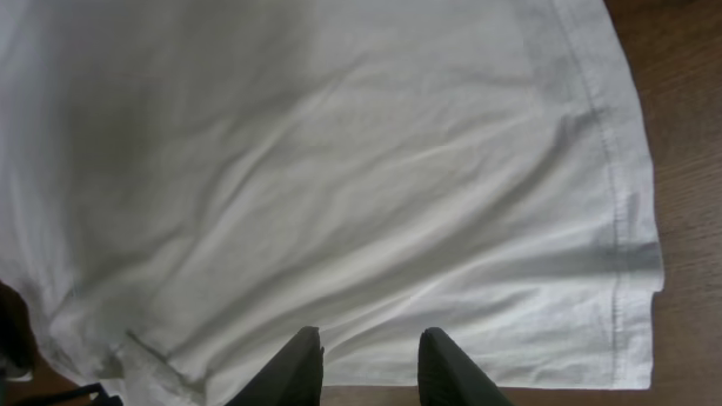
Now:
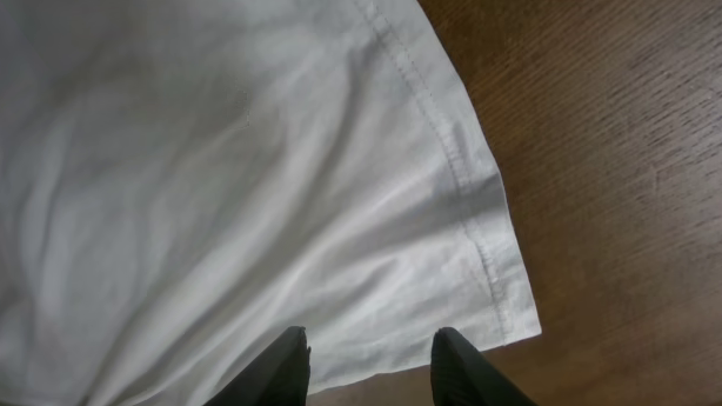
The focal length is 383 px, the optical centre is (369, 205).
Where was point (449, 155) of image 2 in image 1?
[617, 217]
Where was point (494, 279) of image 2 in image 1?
[619, 329]
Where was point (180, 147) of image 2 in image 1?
[386, 152]
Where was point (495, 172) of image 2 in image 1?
[654, 240]
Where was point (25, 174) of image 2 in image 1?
[243, 140]
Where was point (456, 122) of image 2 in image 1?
[635, 193]
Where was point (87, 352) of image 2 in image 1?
[218, 295]
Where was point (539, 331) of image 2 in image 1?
[647, 385]
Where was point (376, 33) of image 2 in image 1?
[592, 109]
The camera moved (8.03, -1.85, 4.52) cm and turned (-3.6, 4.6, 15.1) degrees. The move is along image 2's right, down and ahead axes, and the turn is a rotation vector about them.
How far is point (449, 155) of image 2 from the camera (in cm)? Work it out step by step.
In image 1: (617, 217)
Lens distortion: small
With the camera's turn undone = (617, 217) rotated by (3.6, -4.6, -15.1) degrees = (569, 135)
Shift in x = 569 - 449 = 120 px
Pixels from centre = 569 - 369 = 200 px
Depth = (focal length · move right - pixels from centre · move ahead) / shift = (383 · 8.03 - 200 · 4.52) / 120 = (3075.49 - 904) / 120 = 2171.49 / 120 = 18.1 cm
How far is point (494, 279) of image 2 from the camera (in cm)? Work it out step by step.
In image 1: (619, 329)
Lens distortion: small
With the camera's turn undone = (619, 329) rotated by (3.6, -4.6, -15.1) degrees = (594, 237)
Shift in x = 594 - 494 = 100 px
Pixels from centre = 594 - 369 = 225 px
Depth = (focal length · move right - pixels from centre · move ahead) / shift = (383 · 8.03 - 225 · 4.52) / 100 = (3075.49 - 1017) / 100 = 2058.49 / 100 = 20.6 cm
